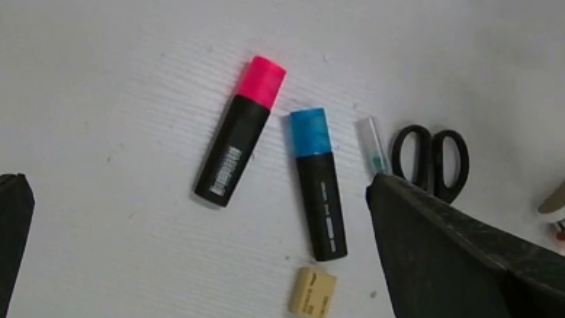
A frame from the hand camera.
Which way, left or right, should the black-handled scissors seen at (429, 159) be dragged across the image to reach the yellowish eraser seen at (310, 304)? Answer: left
The blue-capped highlighter seen at (310, 124) stays where it is. Does the black-handled scissors seen at (429, 159) need to be moved left or right to reach it? Answer: left
How far should the yellowish eraser seen at (310, 304) move left/right, up/down and forward/back, in the camera's frame, to reach where the pink-capped highlighter seen at (249, 109) is? Measure in cm. Use signs: + is right and up and forward. Answer: (-4.0, +12.8, +0.6)
